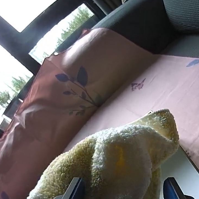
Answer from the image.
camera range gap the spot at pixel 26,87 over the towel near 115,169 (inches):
44.8
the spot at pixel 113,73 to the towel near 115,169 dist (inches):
18.3
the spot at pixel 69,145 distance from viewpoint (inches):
20.2
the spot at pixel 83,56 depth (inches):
22.0
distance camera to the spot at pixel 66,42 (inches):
49.7
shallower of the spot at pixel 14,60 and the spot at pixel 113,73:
spot at pixel 113,73
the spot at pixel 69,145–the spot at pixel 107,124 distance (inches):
6.4
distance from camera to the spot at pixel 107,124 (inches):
17.0
